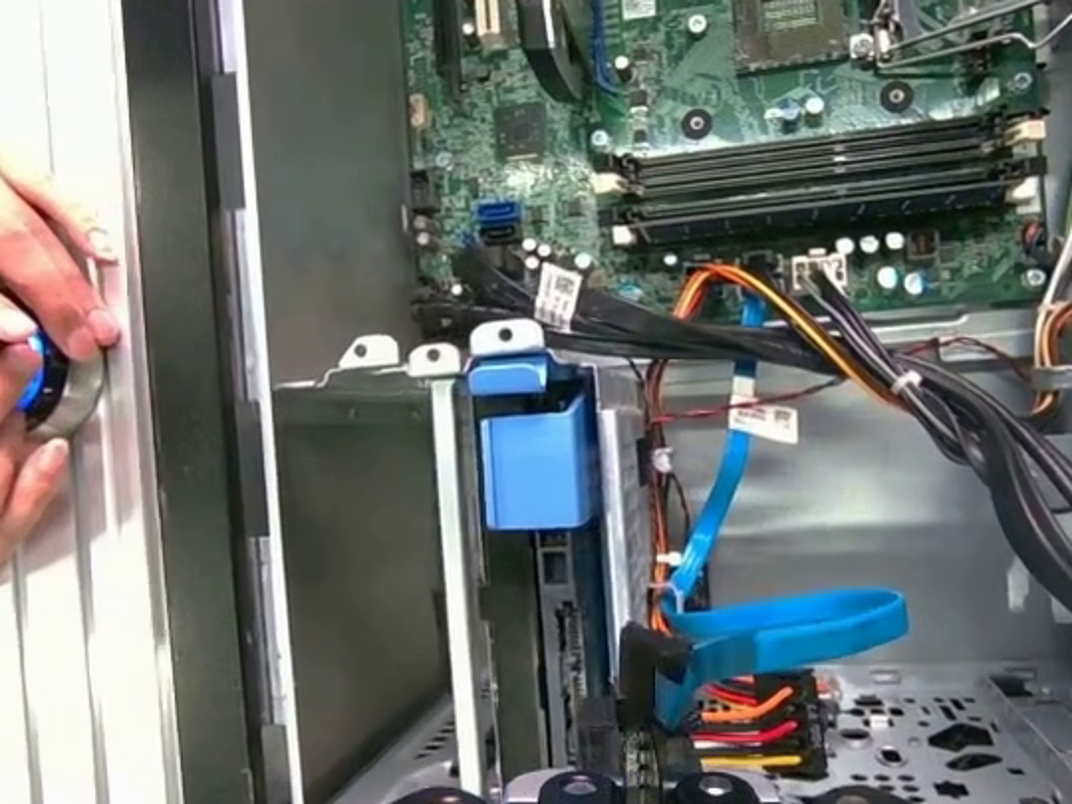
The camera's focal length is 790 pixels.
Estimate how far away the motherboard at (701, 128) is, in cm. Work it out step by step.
Physical span ≈ 24.3 cm
Edge pixels: (409, 128), (1041, 128)
Span in pixels = 1041 − 409 = 632 px
Distance from the camera = focal length × physical span / span in pixels = 790 × 24.3 / 632 = 30.4 cm
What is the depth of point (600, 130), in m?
0.319
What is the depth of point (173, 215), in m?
0.180
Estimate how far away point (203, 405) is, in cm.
18.0
